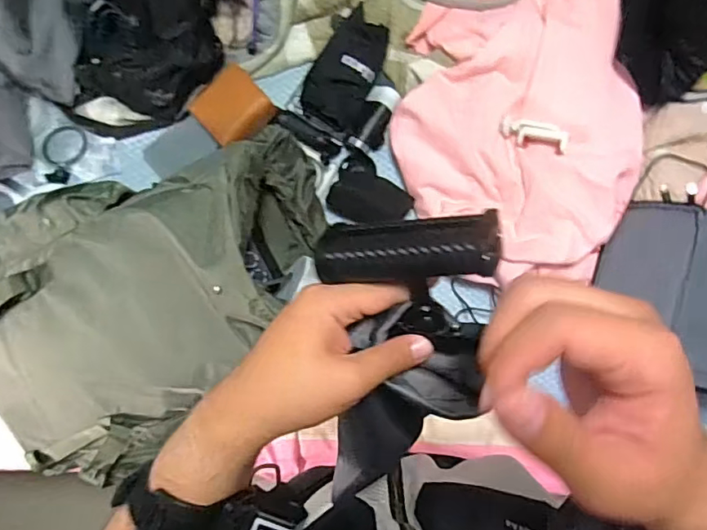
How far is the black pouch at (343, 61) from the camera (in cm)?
86.1
